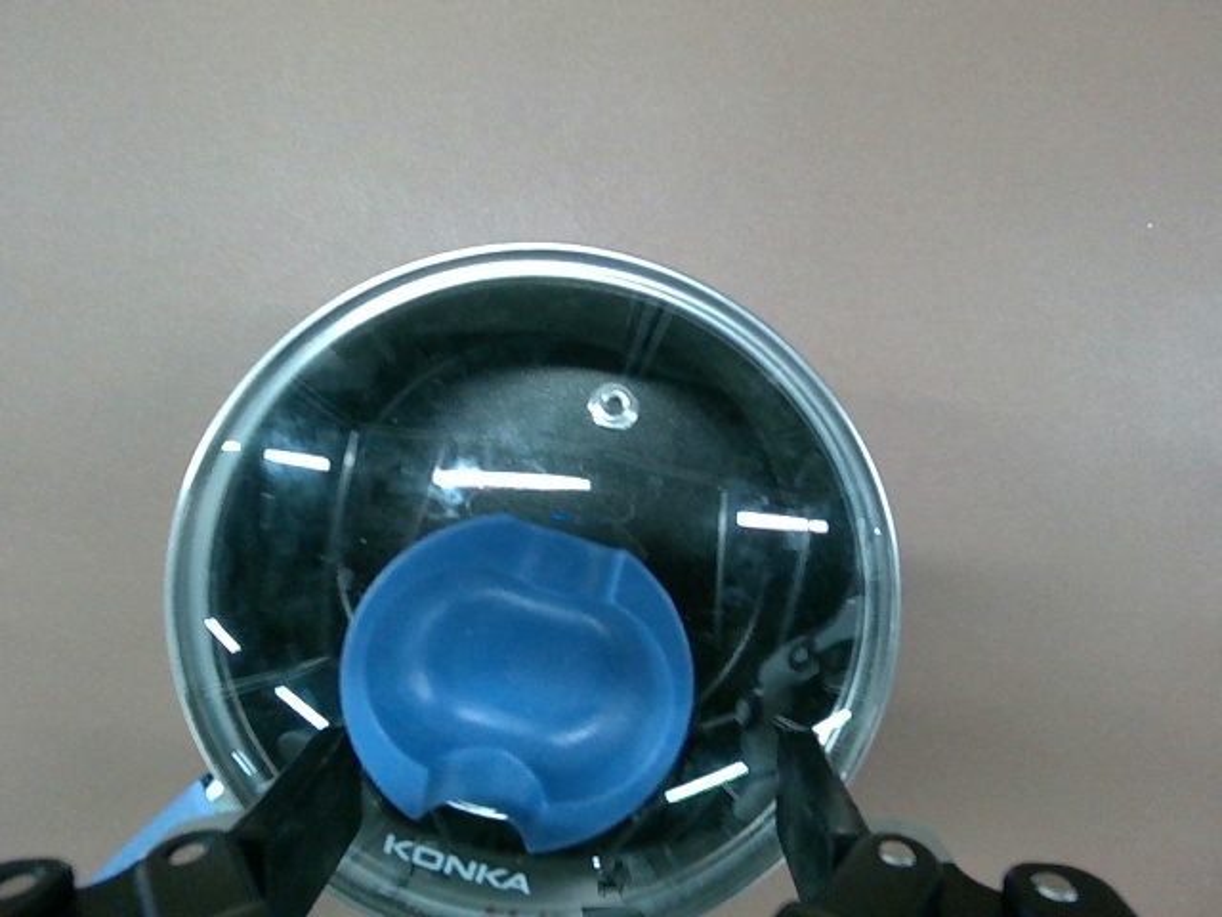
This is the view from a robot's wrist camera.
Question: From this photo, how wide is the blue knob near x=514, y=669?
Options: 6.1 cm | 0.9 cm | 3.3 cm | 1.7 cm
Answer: 6.1 cm

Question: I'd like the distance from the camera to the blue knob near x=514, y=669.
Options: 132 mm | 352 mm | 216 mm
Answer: 132 mm

